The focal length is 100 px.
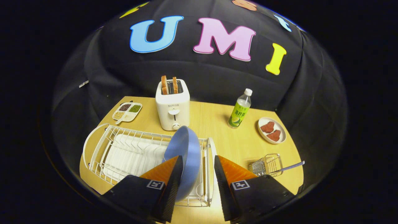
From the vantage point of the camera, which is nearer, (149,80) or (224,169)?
(224,169)

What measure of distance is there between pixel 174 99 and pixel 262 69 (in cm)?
60.3

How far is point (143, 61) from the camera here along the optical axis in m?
0.418

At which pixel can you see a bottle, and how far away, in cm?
[240, 110], 38.5 cm

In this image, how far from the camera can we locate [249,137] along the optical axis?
427 mm

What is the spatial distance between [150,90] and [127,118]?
26.8 centimetres

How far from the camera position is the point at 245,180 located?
6.6cm

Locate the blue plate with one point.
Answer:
[183,155]

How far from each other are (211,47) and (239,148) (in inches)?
22.29

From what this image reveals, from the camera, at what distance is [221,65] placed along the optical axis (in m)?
0.490

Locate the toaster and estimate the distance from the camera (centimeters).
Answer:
(173, 105), 31.2 centimeters

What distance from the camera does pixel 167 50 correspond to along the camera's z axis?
1.304 ft

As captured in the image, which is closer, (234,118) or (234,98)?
(234,118)

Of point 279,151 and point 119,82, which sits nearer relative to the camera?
point 279,151

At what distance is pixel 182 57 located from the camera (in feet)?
1.436

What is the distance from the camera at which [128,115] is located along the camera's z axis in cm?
40.5

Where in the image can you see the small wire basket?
[267,165]

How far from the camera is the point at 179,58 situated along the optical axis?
17.41 inches

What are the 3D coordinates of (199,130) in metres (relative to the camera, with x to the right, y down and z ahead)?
(-0.010, 0.073, 0.427)

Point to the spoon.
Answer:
(291, 167)

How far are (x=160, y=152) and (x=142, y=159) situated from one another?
0.254ft

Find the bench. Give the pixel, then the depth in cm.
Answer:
(217,124), 47.5 cm

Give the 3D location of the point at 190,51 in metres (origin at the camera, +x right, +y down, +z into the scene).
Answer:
(-0.054, -0.380, 0.417)
